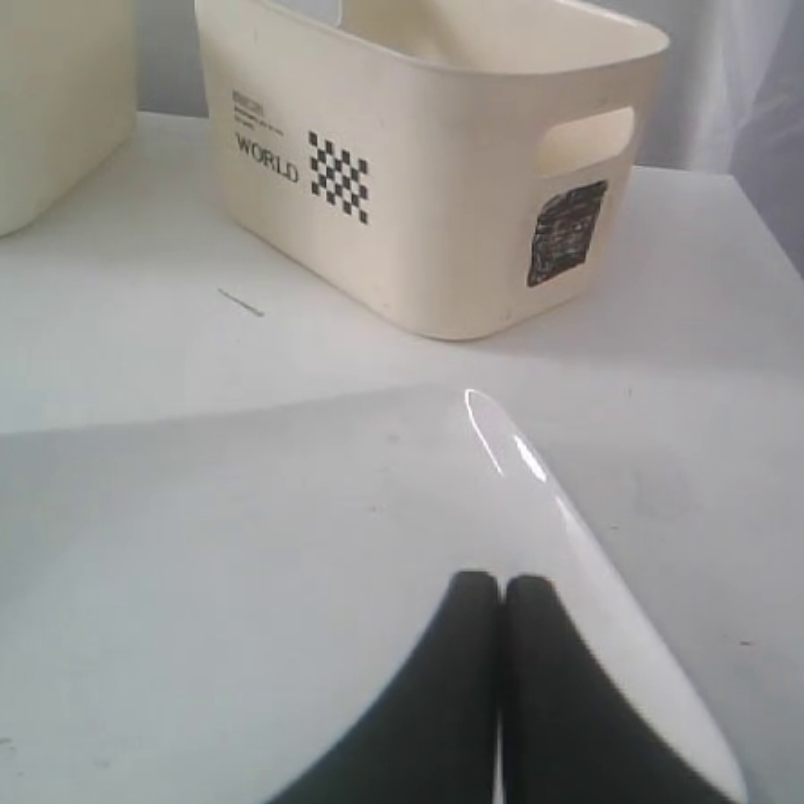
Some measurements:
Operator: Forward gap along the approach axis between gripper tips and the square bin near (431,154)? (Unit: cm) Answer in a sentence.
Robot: Looking down the gripper's axis, the fingertips are behind the square bin near (431,154) by 30.4 cm.
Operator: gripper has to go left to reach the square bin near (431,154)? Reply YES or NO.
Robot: YES
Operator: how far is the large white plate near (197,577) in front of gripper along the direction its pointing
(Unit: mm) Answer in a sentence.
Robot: Along where the gripper points, the separation between its tips and the large white plate near (197,577) is 181 mm.
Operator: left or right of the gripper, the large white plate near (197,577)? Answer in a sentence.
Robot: The lateral correction needed for the large white plate near (197,577) is to the left.
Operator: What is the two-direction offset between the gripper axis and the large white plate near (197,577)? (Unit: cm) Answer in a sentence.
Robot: The sideways and vertical offset from the gripper's axis to the large white plate near (197,577) is 10.7 cm to the left and 10.3 cm down.
